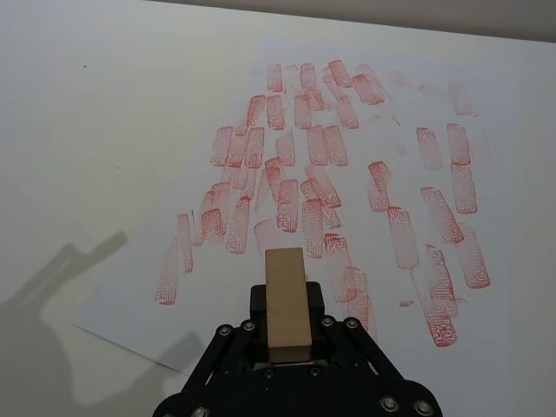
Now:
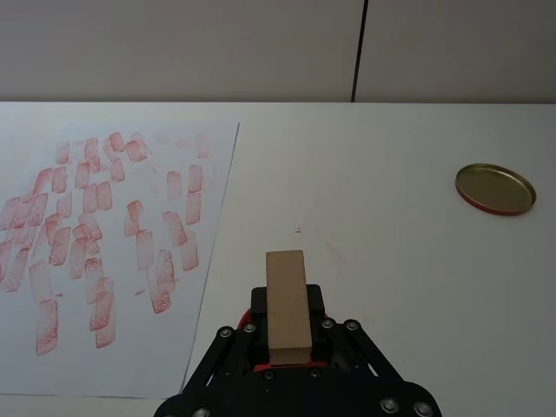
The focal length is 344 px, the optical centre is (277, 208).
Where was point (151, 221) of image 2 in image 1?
[405, 195]
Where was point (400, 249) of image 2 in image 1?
out of view
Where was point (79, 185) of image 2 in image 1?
[300, 124]
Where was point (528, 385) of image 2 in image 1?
out of view
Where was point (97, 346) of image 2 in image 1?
hidden
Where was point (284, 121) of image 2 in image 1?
out of view
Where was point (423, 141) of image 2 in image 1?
out of view
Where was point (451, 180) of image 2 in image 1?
out of view
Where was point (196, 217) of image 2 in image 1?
[471, 204]
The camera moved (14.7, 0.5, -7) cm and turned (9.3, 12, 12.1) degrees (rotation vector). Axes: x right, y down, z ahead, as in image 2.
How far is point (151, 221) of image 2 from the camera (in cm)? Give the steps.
In image 1: (405, 195)
Lens distortion: small
Corrected for the turn = (405, 195) rotated by (-9.3, -12, -12.1) degrees = (329, 232)
Shift in x = 329 - 151 = 178 px
Pixels from centre = 329 - 277 = 52 px
Depth = (focal length * move right - pixels from centre * move ahead) / shift = (344 * 14.7 - 52 * (-7)) / 178 = (5056.8 - (-364)) / 178 = 5420.8 / 178 = 30.5 cm
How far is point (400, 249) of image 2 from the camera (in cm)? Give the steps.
In image 1: out of view, so can't triangulate
Depth ~ 27.8 cm
